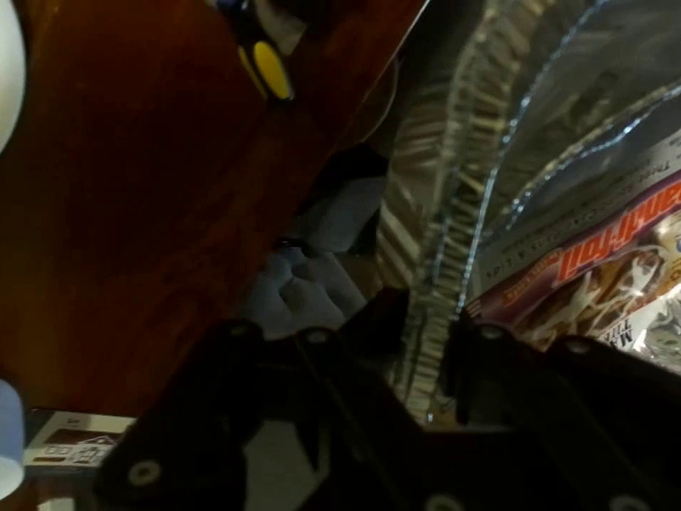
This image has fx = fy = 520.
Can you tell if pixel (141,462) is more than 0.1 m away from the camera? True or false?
False
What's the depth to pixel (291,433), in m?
0.122
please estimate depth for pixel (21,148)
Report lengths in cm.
37.0
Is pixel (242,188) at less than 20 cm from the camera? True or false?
False
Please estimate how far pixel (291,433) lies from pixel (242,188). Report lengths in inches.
15.1
